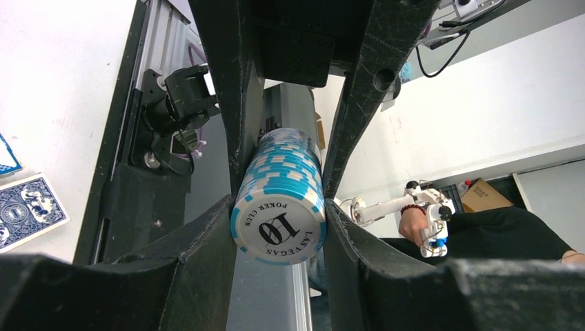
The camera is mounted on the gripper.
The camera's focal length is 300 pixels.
Exercise: find the lateral displacement from the fingertips to the blue card deck seen at (33,214). (in cm) Leave out the unit. Use signs: + is right.

-28.1

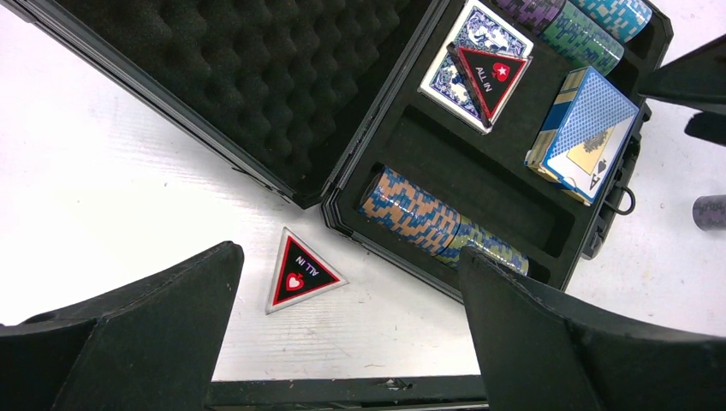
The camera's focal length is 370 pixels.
Exercise: find the lateral displacement from the fingertips to the red-black triangle seen at (490,70). (in cm) Leave out the unit. Use signs: + is right.

+10.2

